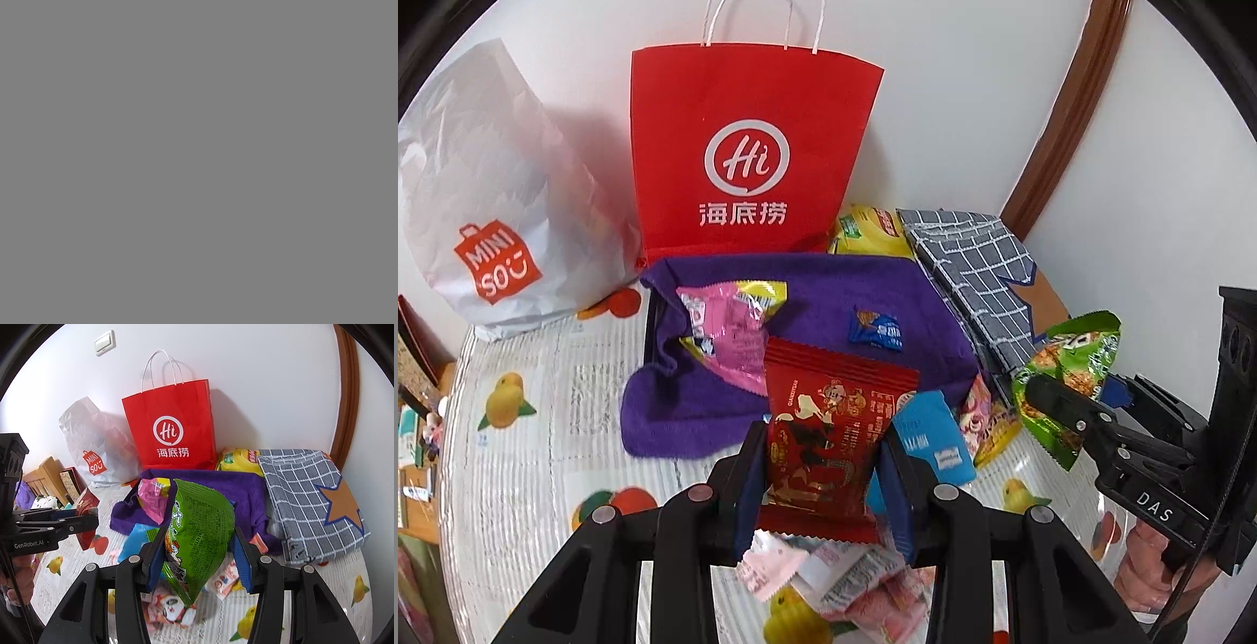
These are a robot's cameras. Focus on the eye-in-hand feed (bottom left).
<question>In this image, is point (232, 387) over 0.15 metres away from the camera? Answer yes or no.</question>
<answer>Yes</answer>
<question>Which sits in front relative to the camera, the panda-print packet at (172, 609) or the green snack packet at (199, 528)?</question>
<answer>The green snack packet</answer>
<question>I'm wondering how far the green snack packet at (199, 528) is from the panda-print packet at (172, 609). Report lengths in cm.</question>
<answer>~15.3 centimetres</answer>
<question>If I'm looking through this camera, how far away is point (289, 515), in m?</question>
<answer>~0.254 metres</answer>
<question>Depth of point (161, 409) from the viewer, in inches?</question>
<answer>~12.7 inches</answer>
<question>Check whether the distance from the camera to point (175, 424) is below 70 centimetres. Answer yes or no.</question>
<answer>Yes</answer>
